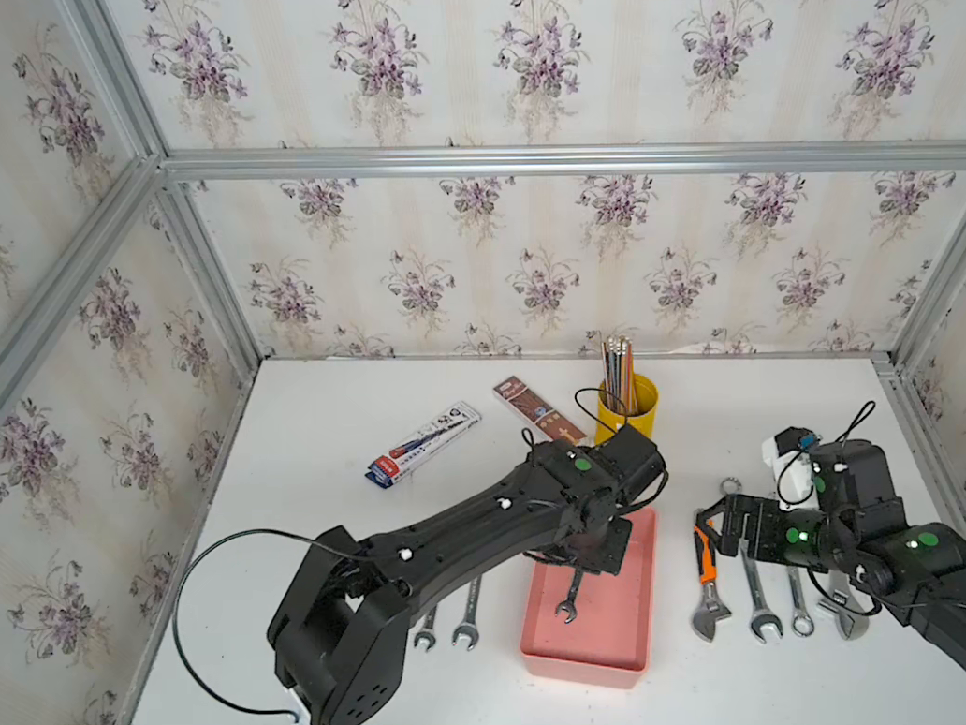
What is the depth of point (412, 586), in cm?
48.3
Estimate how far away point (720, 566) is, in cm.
96.8
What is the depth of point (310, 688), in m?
0.49
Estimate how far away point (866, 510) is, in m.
0.61
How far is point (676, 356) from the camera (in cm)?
126.5
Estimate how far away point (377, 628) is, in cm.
45.7
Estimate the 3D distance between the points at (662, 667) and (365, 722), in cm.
47.4
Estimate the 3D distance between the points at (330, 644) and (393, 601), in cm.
7.1
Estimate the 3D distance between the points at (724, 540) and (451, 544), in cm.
32.8
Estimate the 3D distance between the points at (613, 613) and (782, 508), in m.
0.30
